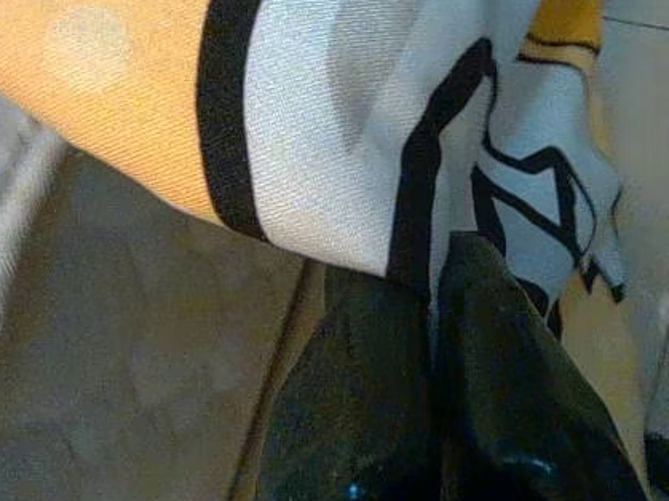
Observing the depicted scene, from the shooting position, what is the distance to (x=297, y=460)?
0.209 ft

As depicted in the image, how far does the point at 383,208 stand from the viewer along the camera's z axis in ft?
0.243

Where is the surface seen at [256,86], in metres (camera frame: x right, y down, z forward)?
(-0.009, -0.018, 0.071)

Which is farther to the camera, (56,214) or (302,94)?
(56,214)

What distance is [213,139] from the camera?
7.2 centimetres

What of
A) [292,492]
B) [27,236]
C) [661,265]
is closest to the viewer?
[292,492]

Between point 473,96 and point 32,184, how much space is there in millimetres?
134

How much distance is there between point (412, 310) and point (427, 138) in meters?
0.022

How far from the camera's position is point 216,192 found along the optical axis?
7.5 centimetres

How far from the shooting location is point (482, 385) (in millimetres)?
66

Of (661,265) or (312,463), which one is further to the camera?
(661,265)

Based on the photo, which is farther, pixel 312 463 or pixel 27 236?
pixel 27 236

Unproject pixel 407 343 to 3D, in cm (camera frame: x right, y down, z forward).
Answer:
(0.8, 1.0, 6.8)

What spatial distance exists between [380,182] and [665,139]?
1.929ft

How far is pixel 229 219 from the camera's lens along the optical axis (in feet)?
0.255

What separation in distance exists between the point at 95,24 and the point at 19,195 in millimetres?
112

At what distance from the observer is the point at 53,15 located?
0.265ft

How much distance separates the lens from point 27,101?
8.4 cm

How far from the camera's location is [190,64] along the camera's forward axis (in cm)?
7.5

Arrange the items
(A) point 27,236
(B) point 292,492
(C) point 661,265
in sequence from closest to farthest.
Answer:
(B) point 292,492 → (A) point 27,236 → (C) point 661,265

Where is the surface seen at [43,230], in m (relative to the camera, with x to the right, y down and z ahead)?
(-0.082, -0.006, 0.186)

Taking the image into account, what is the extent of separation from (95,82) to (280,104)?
0.024 metres

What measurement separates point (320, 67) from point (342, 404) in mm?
36
